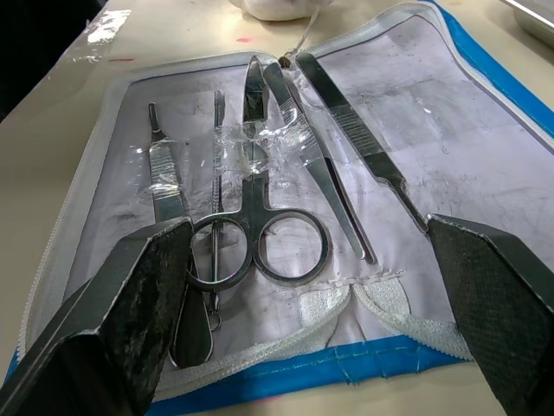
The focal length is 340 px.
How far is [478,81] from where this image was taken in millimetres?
149

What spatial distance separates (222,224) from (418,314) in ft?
0.203

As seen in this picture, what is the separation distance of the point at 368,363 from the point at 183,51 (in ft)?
0.649

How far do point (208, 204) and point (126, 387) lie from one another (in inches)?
2.53

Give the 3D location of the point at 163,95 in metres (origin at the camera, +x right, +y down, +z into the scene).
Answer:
(-0.055, -0.054, 0.167)

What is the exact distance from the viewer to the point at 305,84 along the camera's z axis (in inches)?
6.31

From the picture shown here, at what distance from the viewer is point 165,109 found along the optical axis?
0.157 meters

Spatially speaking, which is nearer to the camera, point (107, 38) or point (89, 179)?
point (89, 179)

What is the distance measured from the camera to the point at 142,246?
0.070 meters

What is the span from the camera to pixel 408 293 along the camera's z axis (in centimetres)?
8.7

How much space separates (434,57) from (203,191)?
13.4 centimetres

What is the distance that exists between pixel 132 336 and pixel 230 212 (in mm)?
54

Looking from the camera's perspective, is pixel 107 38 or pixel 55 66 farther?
pixel 107 38

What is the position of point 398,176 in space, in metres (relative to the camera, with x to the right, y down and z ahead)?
(0.041, -0.010, 0.111)

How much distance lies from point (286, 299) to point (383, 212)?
4.1 cm

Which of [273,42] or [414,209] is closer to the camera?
[414,209]

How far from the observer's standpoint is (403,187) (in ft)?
0.360

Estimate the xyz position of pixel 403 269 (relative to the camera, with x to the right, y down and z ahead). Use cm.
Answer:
(3.5, 1.7, 9.2)

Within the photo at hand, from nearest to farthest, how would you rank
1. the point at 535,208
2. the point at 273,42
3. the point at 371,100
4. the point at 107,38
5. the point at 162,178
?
1. the point at 535,208
2. the point at 162,178
3. the point at 371,100
4. the point at 273,42
5. the point at 107,38

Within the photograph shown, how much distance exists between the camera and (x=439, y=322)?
0.267 ft

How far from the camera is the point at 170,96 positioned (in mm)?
165

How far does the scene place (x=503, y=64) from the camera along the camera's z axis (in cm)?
15.6

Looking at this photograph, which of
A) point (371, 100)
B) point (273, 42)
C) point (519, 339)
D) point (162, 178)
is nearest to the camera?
point (519, 339)
